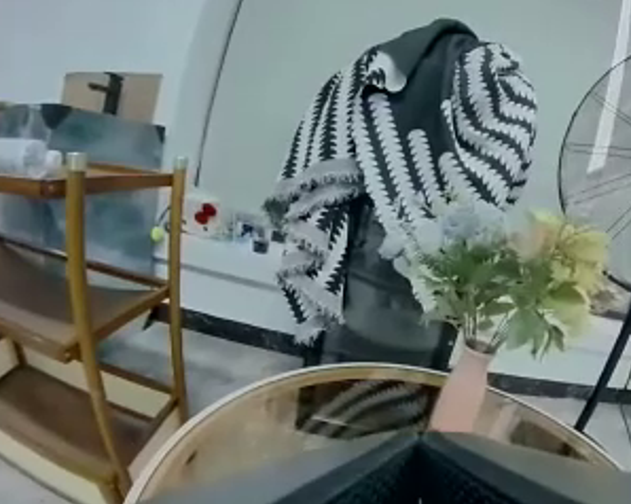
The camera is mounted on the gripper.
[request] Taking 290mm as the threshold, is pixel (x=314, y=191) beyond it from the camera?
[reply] yes
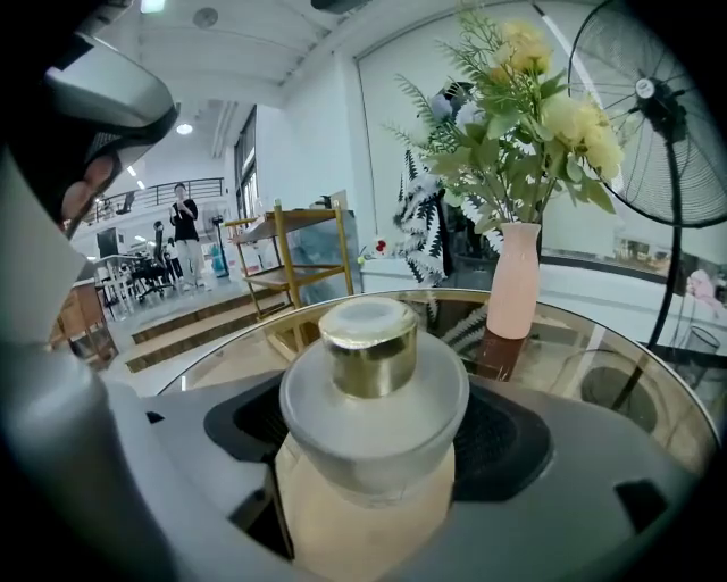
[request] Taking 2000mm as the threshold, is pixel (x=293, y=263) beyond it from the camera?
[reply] no
